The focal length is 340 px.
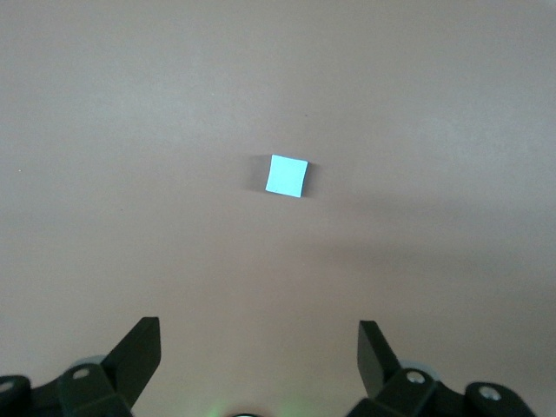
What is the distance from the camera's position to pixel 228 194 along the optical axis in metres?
0.62

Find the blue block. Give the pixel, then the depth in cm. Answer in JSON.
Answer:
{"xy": [287, 175], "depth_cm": 54.8}

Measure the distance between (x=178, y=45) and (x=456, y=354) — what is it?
777mm

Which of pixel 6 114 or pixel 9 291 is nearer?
pixel 6 114

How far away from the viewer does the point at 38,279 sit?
65.3cm

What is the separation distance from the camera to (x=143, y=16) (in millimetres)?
569

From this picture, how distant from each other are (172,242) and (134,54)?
1.116 feet

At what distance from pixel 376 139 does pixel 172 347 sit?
22.11 inches

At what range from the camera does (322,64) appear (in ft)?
1.89

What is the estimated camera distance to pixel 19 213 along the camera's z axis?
2.072ft

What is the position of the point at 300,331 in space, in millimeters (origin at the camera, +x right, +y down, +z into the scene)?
(38, 234, 660)

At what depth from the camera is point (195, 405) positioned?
27.31 inches

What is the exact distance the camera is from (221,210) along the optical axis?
24.51 inches

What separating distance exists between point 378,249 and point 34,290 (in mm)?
673

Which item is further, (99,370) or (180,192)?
(180,192)

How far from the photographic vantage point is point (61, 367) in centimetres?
68.3

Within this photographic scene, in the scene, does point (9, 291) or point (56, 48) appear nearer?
point (56, 48)

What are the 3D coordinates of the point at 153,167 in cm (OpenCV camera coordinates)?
(-23.2, -8.2, 61.2)
